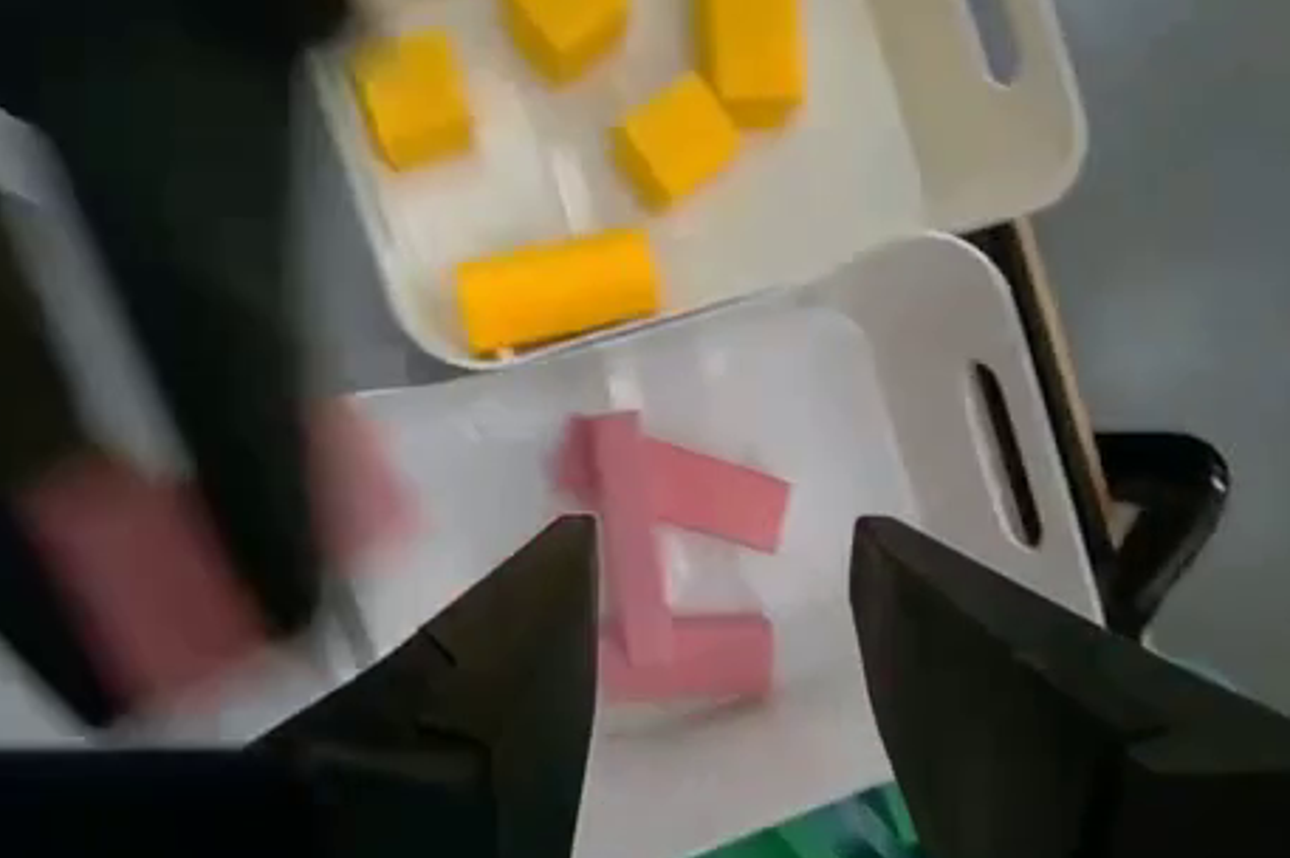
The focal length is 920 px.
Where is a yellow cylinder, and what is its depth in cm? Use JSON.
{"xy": [549, 292], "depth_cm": 28.4}
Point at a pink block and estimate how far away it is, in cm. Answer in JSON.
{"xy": [718, 667], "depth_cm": 30.5}
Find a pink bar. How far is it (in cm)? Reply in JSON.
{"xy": [622, 469], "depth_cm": 29.8}
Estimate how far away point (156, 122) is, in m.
0.086
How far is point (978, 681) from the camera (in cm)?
7.4
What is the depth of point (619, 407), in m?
0.315
